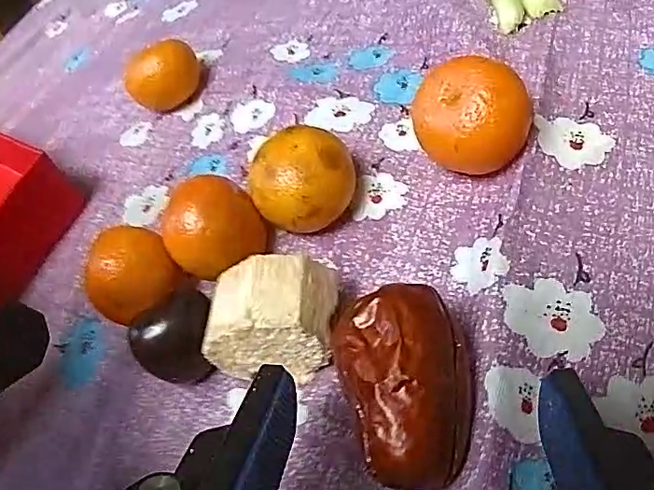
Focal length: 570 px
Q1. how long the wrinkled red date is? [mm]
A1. 47 millimeters

